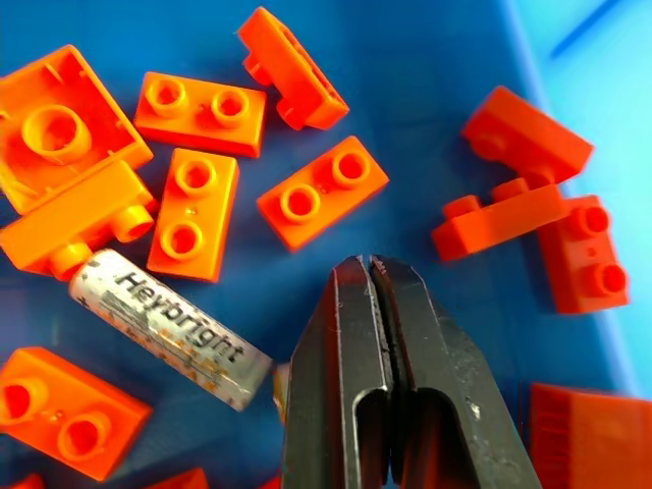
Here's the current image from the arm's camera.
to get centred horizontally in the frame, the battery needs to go right.
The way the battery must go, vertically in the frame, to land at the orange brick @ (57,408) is down.
